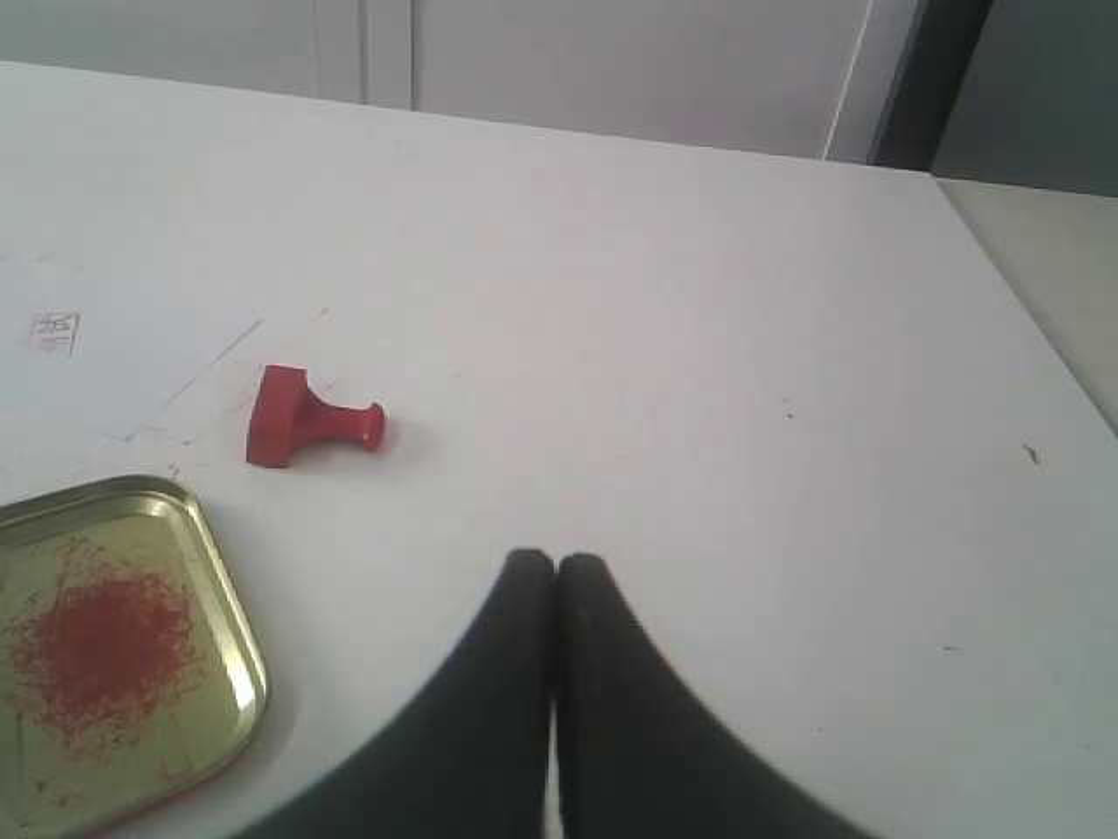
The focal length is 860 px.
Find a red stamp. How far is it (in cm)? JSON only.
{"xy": [310, 420], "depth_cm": 36.5}
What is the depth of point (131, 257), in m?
0.480
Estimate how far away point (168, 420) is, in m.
0.378
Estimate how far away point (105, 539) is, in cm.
32.1
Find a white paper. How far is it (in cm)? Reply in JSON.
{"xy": [103, 341], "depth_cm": 41.8}
